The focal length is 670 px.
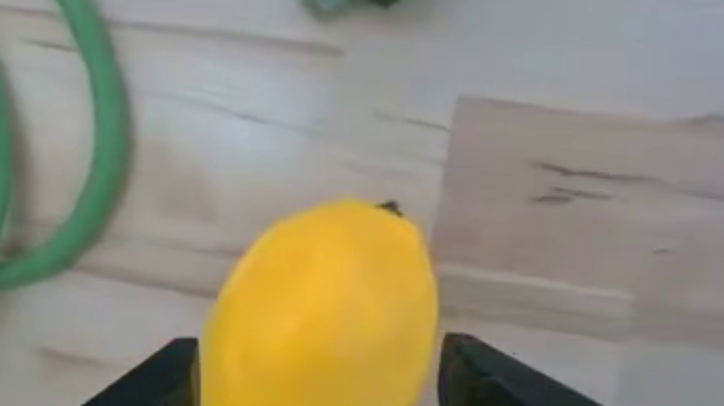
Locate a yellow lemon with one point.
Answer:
[323,341]

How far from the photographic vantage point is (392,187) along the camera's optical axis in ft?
0.595

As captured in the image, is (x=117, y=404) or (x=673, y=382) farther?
(x=673, y=382)

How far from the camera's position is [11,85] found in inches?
7.38

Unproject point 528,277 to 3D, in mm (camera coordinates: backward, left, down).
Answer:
(-179, -42, 20)

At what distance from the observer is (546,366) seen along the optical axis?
17.8 cm

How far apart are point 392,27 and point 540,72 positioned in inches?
1.57

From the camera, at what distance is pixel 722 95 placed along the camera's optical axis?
180 millimetres

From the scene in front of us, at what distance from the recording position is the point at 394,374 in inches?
5.47

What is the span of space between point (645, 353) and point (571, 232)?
3.6 centimetres

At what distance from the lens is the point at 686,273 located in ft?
0.583

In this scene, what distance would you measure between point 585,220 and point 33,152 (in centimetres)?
15.6

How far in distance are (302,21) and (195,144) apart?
0.045 metres

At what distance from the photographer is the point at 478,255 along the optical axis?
0.589 ft

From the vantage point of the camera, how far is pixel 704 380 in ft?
0.578

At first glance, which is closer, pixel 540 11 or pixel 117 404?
pixel 117 404

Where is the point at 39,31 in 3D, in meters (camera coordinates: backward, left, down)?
(-0.188, 0.096, -0.052)
